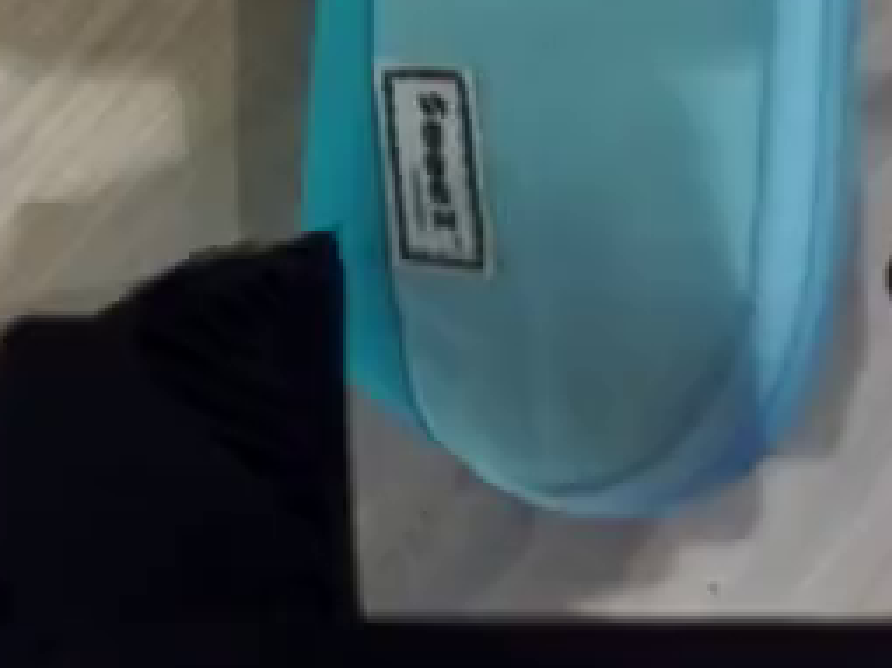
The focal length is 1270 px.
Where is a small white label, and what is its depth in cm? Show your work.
Pixel: (432, 141)
Edges: (425, 68), (443, 267)
Apparent size = √((443 − 425)² + (267 − 68)²) = 200 px
True size ≈ 3.2 cm
Depth = focal length × true size / apparent size = 1270 × 3.2 / 200 = 20.3 cm
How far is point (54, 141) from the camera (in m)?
0.24
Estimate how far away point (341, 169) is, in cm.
22.6
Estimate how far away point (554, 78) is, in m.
0.18
